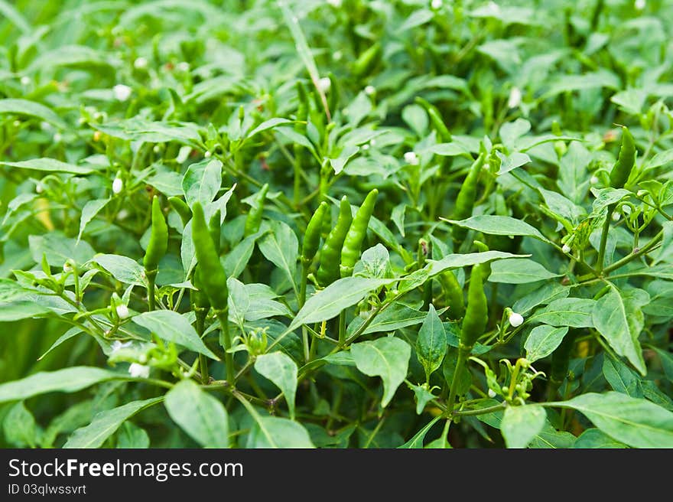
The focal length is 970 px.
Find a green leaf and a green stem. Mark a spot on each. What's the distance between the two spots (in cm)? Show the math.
Green leaf: at (499, 226), depth ≈ 42.1 cm
Green stem: at (226, 344), depth ≈ 39.2 cm
Offset in the image plane ≈ 12.5 cm
Depth offset = 42.1 - 39.2 = 2.9 cm
Distance = sqrt(offset in the image plane^2 + depth offset^2) = sqrt(12.5^2 + 2.9^2) = 12.8 cm
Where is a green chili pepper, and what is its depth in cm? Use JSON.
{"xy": [208, 262], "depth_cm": 37.6}
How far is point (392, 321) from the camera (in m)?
0.411
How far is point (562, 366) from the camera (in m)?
0.453
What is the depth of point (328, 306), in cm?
38.7
